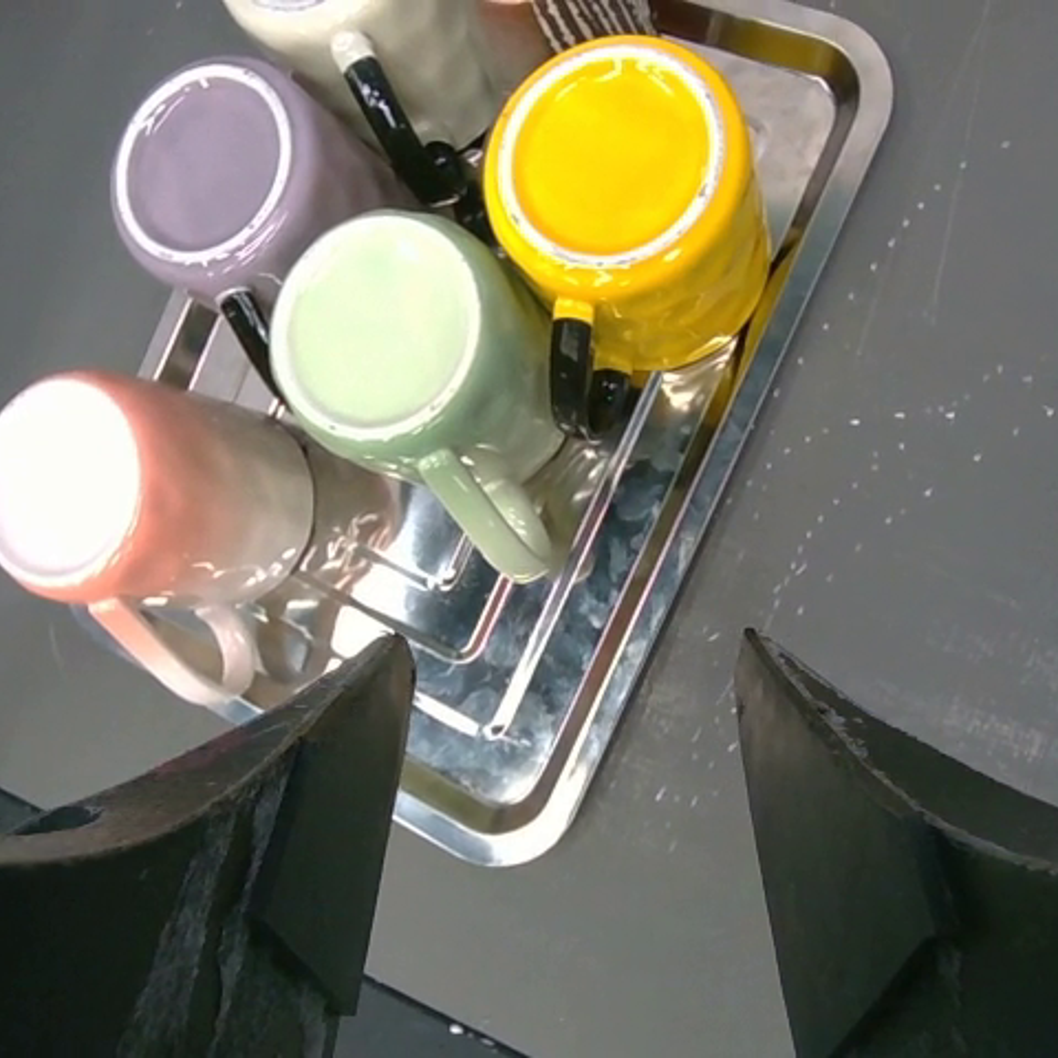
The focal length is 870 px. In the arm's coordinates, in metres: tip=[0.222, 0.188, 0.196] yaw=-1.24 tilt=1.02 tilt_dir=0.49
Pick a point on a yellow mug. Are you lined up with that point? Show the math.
Yellow mug: pixel (622, 188)
Spot straight below the gripper: (699, 649)
Error right in the picture ≈ -0.011 m
Error up in the picture ≈ 0.136 m
Picture right, in the arm's axes = (cos(yaw), sin(yaw)) = (cos(-1.24), sin(-1.24)) = (0.325, -0.946)
Picture up, in the arm's axes = (-sin(yaw), cos(yaw)) = (0.946, 0.325)
Move = error right × picture right + error up × picture up = -0.011 × (0.325, -0.946) + 0.136 × (0.946, 0.325) = (0.125, 0.055) m
Goal = tip + move = (0.222, 0.188) + (0.125, 0.055) = (0.347, 0.243) m
Length of the move = √(0.125² + 0.055²) = 0.137 m
Lined up (within 0.02 m)? 0.137 ≥ 0.02, so no
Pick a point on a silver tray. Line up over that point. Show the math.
Silver tray: pixel (530, 666)
Spot straight below the gripper: (699, 649)
Error right in the picture ≈ -0.067 m
Error up in the picture ≈ -0.008 m
Picture right, in the arm's axes = (cos(yaw), sin(yaw)) = (cos(-1.24), sin(-1.24)) = (0.325, -0.946)
Picture up, in the arm's axes = (-sin(yaw), cos(yaw)) = (0.946, 0.325)
Move = error right × picture right + error up × picture up = -0.067 × (0.325, -0.946) + (-0.008) × (0.946, 0.325) = (-0.029, 0.061) m
Goal = tip + move = (0.222, 0.188) + (-0.029, 0.061) = (0.193, 0.249) m
Length of the move = √((-0.029)² + 0.061²) = 0.068 m
Lined up to begin with (within 0.02 m)? 0.068 ≥ 0.02, so no
